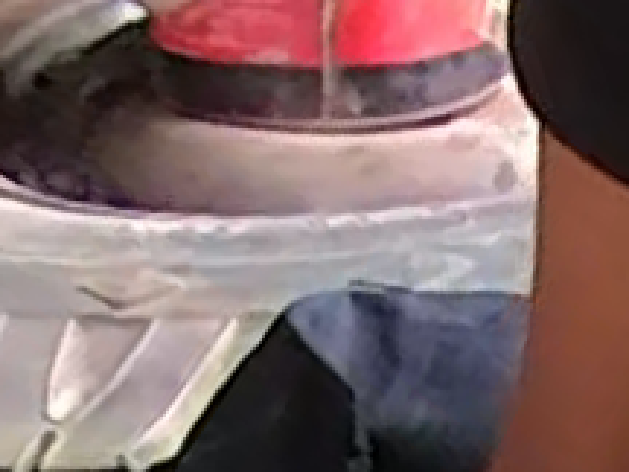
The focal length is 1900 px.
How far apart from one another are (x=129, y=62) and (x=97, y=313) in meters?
0.343

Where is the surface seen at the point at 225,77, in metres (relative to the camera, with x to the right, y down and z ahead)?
(-0.035, -0.062, 0.743)

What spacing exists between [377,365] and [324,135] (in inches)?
10.61

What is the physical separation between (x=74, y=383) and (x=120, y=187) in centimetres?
26.3

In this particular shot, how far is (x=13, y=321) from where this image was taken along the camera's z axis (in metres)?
0.551

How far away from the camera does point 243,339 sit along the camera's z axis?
20.70 inches

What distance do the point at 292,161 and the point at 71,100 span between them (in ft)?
0.536

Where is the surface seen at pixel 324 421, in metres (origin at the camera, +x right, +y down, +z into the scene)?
(0.002, 0.041, 0.426)

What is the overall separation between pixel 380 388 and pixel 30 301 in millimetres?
147

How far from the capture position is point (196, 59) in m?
0.754

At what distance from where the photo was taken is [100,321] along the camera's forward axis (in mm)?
540

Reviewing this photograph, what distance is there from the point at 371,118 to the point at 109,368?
0.229m

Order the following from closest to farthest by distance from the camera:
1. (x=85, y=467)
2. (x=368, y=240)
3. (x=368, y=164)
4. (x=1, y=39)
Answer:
(x=85, y=467) < (x=368, y=240) < (x=368, y=164) < (x=1, y=39)

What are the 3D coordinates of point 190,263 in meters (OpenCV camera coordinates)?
(-0.036, 0.008, 0.555)

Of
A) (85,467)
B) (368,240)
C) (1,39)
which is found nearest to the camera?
(85,467)

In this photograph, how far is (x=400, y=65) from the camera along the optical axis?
742mm

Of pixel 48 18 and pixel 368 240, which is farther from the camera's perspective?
pixel 48 18

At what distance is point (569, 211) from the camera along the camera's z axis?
342mm

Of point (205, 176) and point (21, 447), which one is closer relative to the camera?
point (21, 447)

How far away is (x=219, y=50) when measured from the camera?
744 millimetres

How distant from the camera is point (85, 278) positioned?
21.85 inches

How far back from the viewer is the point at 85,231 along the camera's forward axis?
58.9 cm

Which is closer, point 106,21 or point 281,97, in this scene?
point 281,97
